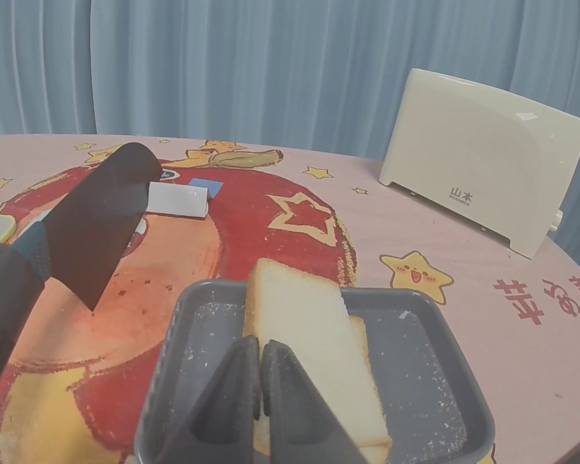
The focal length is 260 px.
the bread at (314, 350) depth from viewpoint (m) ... 0.10
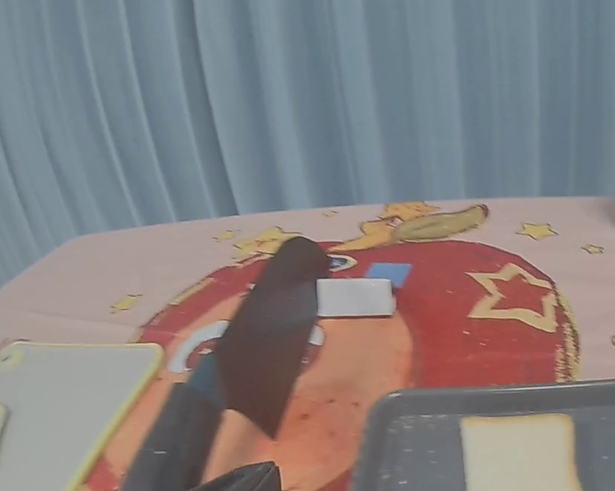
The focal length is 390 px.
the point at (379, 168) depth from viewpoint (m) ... 0.97
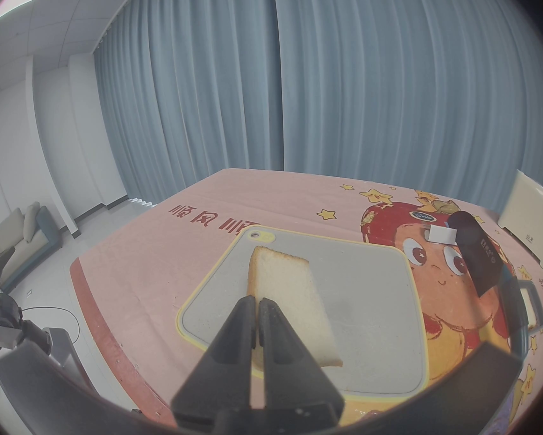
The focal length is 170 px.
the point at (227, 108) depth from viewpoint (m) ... 0.98
